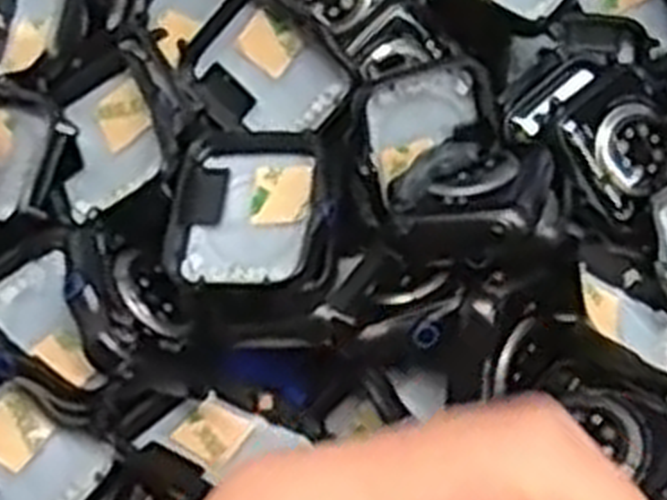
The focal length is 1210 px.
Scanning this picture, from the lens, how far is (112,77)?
1.080ft

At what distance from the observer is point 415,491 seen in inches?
7.02

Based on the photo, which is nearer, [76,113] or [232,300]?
[232,300]

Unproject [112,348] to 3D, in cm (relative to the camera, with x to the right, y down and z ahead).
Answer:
(-5.0, 2.2, 28.4)

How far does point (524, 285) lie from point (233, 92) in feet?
0.314

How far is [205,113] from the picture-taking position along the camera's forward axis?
12.75 inches

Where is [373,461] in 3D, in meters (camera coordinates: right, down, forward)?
(0.006, 0.031, 0.182)

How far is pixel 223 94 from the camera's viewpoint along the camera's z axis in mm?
329

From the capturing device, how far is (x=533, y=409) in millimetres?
179

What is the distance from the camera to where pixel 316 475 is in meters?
0.185

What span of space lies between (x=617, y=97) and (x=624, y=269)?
0.151ft

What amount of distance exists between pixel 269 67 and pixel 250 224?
0.047m

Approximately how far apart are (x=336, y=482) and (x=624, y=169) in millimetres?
162

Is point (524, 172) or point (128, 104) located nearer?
point (524, 172)

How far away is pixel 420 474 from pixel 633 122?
0.545ft

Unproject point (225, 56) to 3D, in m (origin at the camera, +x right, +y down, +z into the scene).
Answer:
(-0.029, -0.053, 0.329)

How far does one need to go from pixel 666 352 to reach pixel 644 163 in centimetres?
5.0

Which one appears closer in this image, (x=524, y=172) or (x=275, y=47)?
(x=524, y=172)

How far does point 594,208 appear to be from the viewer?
0.315 meters

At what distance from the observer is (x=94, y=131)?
12.87 inches

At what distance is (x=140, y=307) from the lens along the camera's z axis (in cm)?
29.4
